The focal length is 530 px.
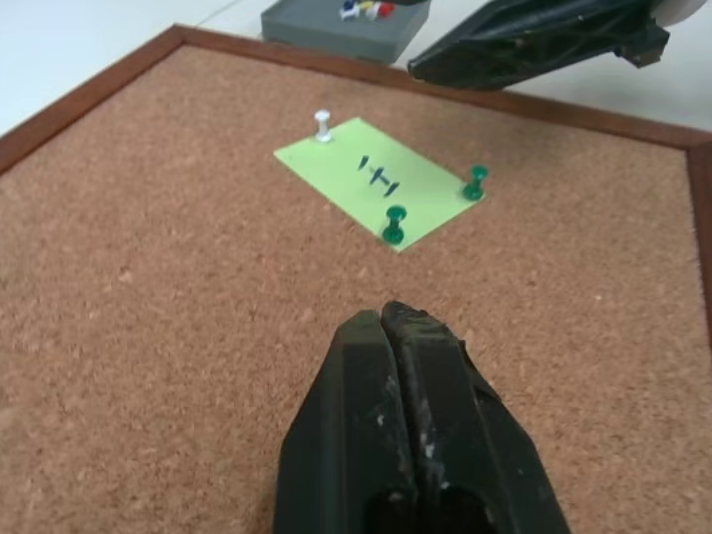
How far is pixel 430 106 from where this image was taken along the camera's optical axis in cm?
25.3

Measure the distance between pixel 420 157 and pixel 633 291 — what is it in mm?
96

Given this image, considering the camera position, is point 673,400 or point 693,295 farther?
point 693,295

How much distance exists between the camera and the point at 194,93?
252 mm

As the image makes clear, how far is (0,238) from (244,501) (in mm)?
129

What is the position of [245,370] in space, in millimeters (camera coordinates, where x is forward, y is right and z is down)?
(145, -31, 29)

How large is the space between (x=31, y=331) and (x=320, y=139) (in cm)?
13.2

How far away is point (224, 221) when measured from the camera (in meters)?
0.187

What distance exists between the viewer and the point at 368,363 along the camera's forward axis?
0.073 m

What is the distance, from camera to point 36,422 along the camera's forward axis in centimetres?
13.0

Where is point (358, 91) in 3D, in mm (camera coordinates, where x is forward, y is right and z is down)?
(259, 1, -85)

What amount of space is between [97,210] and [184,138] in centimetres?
5.3

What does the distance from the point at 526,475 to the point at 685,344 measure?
0.410 ft

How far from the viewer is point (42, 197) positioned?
19.3 centimetres

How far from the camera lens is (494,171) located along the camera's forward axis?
0.217 m

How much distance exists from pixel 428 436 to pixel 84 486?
9.9 cm

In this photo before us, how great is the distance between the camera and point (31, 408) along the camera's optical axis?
0.133 m

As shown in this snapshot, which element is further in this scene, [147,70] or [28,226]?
[147,70]

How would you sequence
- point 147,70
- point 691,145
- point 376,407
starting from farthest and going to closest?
point 147,70, point 691,145, point 376,407

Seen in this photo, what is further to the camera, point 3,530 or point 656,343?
point 656,343

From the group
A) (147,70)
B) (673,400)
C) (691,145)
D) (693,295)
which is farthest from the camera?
(147,70)

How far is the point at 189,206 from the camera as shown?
0.630ft

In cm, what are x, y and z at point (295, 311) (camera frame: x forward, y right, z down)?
(16.0, -1.9, 1.4)
